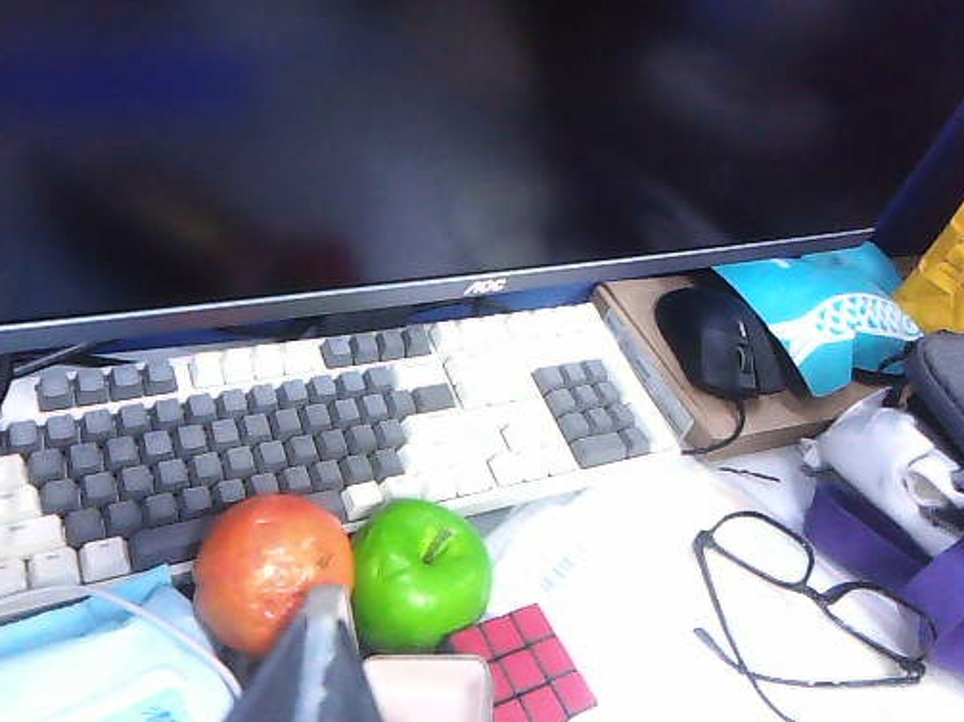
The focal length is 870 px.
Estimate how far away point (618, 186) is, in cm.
44.6
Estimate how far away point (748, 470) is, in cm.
64.4
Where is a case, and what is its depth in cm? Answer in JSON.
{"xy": [436, 701], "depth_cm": 38.2}
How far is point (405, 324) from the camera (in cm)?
60.5
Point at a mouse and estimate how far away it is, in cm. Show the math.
Position in the image: (723, 341)
Endpoints: (689, 287), (752, 397)
Size in the image = sqrt((752 - 689)^2 + (397 - 287)^2) = 127 px
Real size: about 10.4 cm
Depth = focal length * real size / size in the image = 870 * 10.4 / 127 = 71.2 cm
